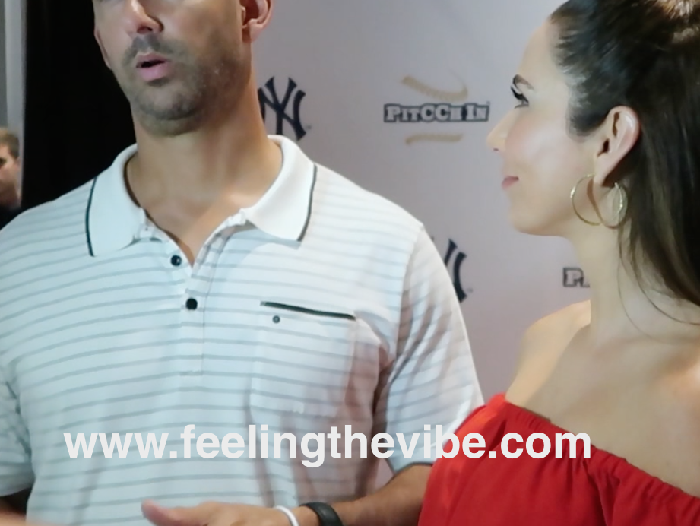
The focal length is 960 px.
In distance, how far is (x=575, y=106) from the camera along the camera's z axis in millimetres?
738

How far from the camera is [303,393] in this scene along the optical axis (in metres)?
0.80

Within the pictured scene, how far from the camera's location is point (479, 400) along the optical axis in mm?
876

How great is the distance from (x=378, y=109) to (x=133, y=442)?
76 centimetres

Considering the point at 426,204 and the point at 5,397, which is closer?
the point at 5,397

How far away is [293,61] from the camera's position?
1.39 meters

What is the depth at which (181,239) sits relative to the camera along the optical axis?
2.78 ft

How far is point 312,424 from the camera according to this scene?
80cm

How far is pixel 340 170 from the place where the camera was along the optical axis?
4.72 ft

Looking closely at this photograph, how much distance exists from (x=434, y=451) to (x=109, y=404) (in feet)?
0.91

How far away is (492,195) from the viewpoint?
1.40 metres

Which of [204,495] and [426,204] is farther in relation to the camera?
[426,204]

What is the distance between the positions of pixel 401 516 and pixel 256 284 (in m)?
0.24

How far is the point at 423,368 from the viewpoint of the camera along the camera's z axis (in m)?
0.84

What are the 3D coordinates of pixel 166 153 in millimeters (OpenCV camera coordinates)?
(-160, -96, 842)

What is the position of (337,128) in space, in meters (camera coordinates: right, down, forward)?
(-0.02, -0.20, 1.43)

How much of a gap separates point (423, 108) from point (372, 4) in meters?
0.17

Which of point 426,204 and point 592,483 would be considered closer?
point 592,483

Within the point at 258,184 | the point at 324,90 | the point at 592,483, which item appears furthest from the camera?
the point at 324,90

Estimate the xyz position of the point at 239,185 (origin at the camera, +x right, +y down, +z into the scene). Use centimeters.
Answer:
(-10, -7, 85)

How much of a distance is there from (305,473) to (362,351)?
110 millimetres

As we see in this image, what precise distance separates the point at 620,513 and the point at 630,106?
30 cm

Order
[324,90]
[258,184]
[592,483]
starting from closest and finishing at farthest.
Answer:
[592,483]
[258,184]
[324,90]
